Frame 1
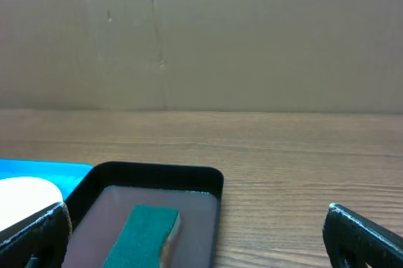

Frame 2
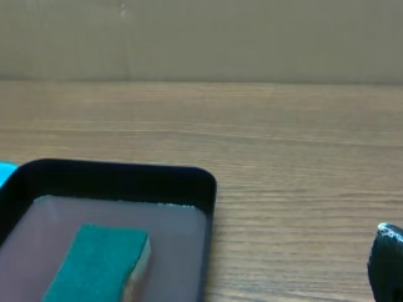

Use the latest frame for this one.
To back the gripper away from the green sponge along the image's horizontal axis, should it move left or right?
right
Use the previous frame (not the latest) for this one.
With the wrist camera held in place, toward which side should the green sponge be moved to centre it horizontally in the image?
right
